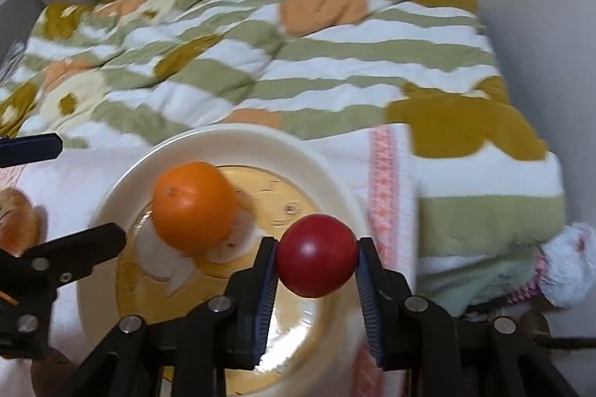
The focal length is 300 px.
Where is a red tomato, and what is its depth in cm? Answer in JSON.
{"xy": [317, 254], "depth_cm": 10.6}
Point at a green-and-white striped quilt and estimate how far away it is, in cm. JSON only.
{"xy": [206, 47], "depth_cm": 60.5}
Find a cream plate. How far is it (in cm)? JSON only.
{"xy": [230, 144], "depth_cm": 21.3}
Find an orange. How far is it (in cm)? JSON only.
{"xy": [195, 201], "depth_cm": 16.3}
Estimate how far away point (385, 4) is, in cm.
65.9
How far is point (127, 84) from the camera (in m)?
0.615
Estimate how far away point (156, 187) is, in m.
0.174
